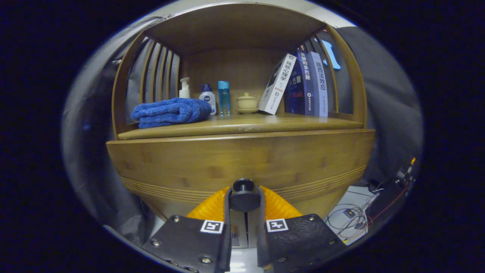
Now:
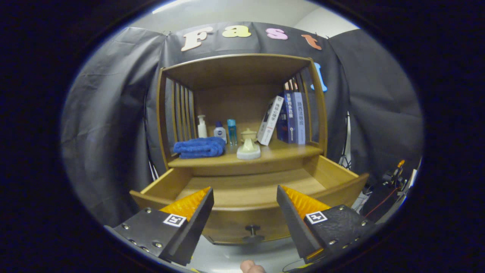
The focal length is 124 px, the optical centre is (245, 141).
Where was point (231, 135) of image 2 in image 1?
[223, 102]
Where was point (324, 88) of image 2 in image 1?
[337, 67]
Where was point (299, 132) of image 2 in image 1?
[320, 99]
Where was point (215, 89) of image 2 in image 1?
[208, 52]
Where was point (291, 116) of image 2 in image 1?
[308, 78]
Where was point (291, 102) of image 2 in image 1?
[308, 62]
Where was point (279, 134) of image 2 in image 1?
[288, 105]
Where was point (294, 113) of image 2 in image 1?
[312, 74]
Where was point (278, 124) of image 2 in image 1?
[288, 90]
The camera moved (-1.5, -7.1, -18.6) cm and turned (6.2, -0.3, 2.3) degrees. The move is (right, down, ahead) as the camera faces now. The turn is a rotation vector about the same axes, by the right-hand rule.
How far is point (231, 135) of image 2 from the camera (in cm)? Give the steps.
Match in image 1: (223, 102)
Lens distortion: too large to triangulate
Depth ≈ 61.3 cm
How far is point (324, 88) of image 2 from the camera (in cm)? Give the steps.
Match in image 1: (337, 67)
Lens distortion: too large to triangulate
Depth ≈ 71.6 cm
